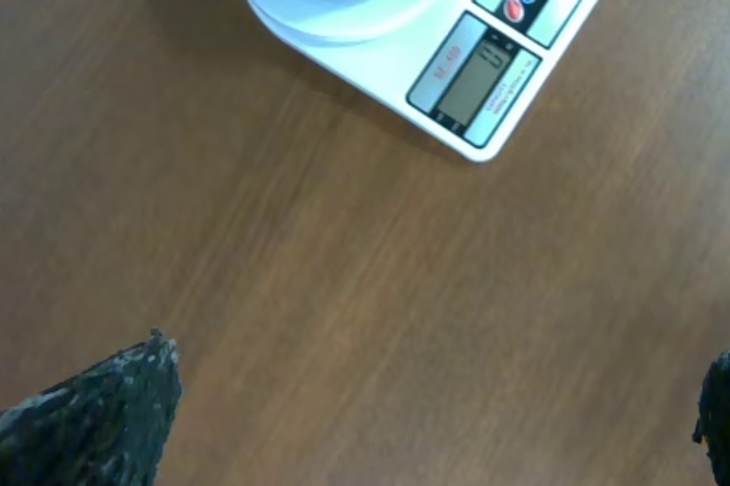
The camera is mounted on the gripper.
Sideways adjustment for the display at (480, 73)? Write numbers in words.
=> right: two centimetres
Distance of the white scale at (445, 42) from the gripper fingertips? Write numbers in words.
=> twenty-seven centimetres
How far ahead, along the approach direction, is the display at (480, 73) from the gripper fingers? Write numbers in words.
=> twenty-six centimetres
